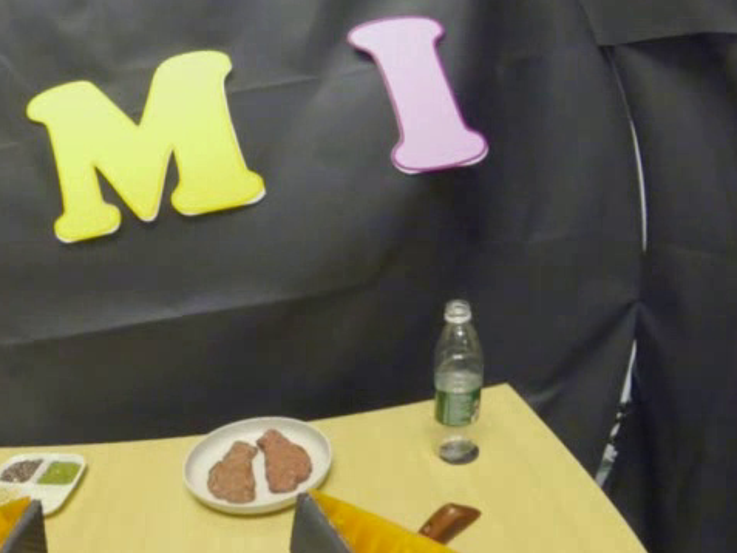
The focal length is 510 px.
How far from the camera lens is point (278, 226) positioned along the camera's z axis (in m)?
0.77

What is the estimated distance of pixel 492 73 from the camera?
0.83 meters

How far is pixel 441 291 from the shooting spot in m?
0.86

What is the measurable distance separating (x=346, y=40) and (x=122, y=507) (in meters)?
0.88

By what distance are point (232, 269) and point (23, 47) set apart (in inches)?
22.77

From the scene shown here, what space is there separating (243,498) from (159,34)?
804mm

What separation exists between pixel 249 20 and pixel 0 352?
792mm

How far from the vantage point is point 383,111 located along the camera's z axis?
31.00 inches

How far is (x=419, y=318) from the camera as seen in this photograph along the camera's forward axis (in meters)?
0.86

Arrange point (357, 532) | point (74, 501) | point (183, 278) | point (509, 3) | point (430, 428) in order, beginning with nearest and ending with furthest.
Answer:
point (357, 532) → point (74, 501) → point (430, 428) → point (183, 278) → point (509, 3)

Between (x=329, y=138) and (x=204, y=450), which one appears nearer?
(x=204, y=450)

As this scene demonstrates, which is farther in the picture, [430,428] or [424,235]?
[424,235]

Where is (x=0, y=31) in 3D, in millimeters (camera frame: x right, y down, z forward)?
(-569, -521, 595)

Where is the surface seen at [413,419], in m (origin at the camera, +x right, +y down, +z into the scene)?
(0.078, 0.231, 0.714)

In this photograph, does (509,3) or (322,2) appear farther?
(509,3)

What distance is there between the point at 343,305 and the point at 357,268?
7.2 cm

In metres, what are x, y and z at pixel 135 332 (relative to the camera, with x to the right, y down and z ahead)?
(-0.372, 0.103, 0.732)

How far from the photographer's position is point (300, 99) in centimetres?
76.1

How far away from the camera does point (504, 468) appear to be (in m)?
0.58

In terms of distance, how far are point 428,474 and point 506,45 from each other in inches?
32.20

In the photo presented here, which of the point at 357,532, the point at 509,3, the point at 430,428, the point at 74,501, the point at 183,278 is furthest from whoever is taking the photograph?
the point at 509,3

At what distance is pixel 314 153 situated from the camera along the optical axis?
77.2 cm

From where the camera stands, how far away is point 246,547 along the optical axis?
46.3cm
